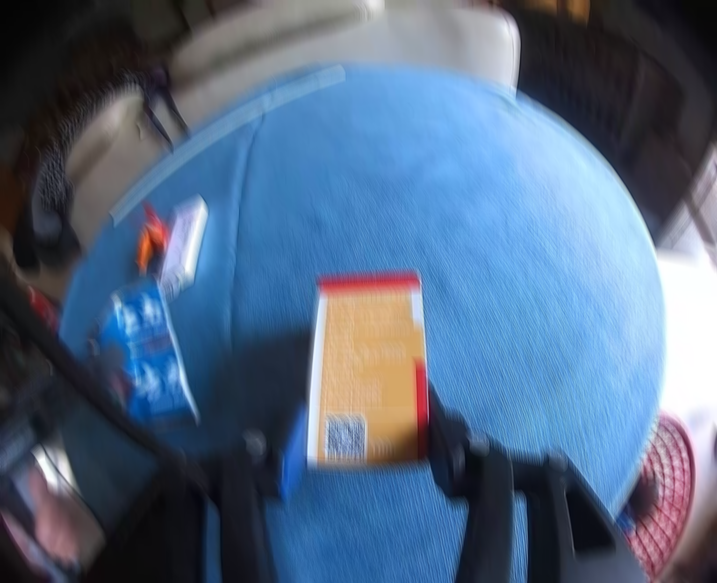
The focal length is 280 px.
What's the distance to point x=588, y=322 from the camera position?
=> 14.1 cm
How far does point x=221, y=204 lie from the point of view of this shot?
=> 25.8 cm
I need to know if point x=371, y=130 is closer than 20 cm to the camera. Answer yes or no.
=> no
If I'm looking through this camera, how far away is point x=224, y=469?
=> 6.2 cm
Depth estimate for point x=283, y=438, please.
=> 7.9 cm
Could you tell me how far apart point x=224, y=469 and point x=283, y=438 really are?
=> 2.2 cm
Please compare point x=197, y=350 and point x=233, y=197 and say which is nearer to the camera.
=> point x=197, y=350
